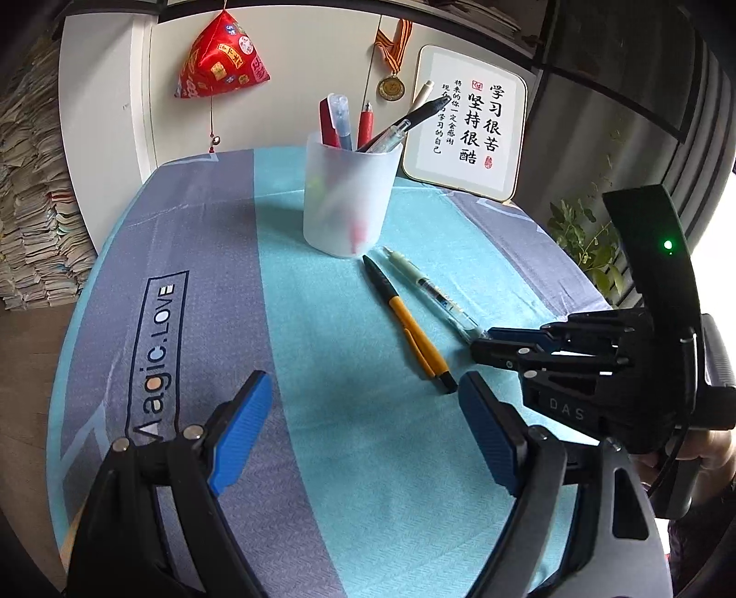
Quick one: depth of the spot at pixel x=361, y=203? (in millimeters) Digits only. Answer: 205
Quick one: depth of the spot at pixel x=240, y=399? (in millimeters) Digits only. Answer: 92
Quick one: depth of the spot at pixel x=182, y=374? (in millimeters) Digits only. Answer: 141
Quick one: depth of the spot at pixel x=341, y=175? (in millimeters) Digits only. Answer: 185
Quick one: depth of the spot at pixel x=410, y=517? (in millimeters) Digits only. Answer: 113
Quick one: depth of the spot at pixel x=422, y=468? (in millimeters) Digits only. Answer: 133
